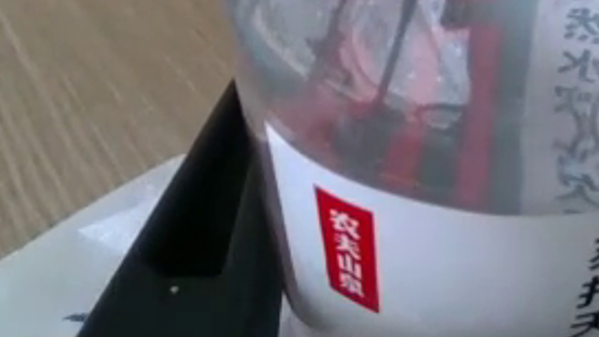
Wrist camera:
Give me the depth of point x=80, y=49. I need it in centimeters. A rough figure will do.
Approximately 28cm.
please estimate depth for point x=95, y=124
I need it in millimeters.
Approximately 252mm.
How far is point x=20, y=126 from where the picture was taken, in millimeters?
Approximately 254mm.
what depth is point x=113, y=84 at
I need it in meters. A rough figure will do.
Approximately 0.26m.
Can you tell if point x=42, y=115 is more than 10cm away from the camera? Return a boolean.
True
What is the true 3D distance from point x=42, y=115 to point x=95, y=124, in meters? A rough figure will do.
Approximately 0.02m.
